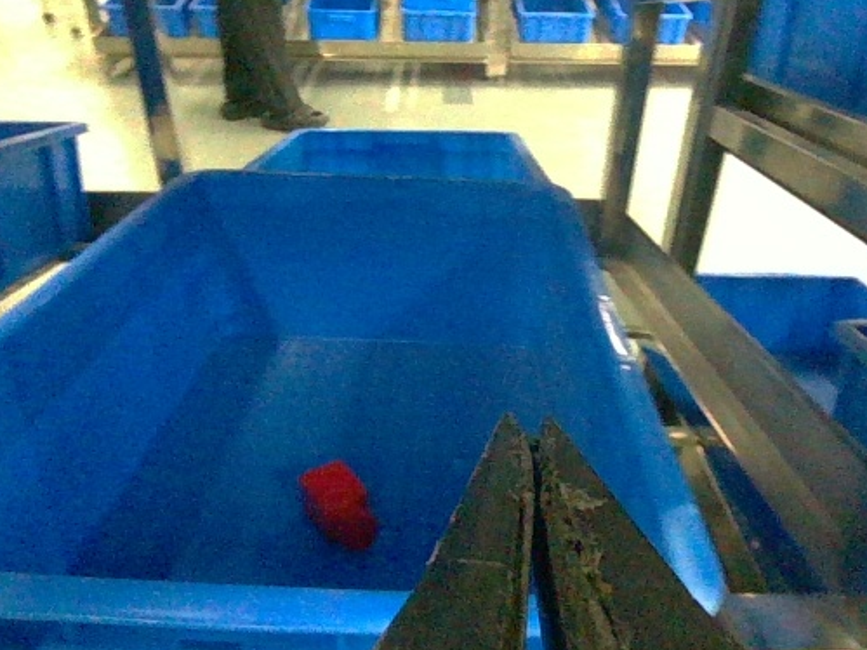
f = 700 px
> What's the end-to-end length of the red block at (x=334, y=490)? Use inches. Just the number.
2.2
> Give me the range from the camera to the large crate at (x=264, y=327). Use inches. Just the number.
26.1
> What's the minimum gripper opening that fits around the red block at (x=334, y=490)? Use inches. Just the number.
1.4
